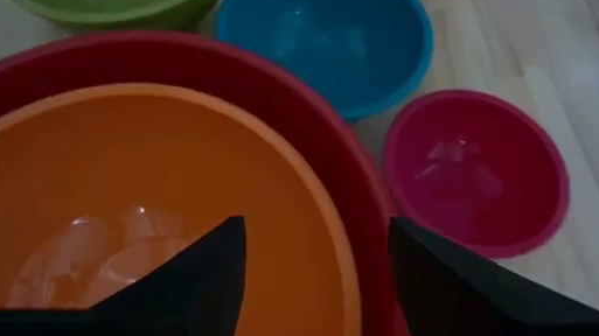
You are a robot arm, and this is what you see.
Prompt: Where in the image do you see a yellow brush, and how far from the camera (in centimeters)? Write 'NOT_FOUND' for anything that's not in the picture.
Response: NOT_FOUND

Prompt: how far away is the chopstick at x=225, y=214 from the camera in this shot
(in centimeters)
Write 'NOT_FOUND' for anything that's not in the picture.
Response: NOT_FOUND

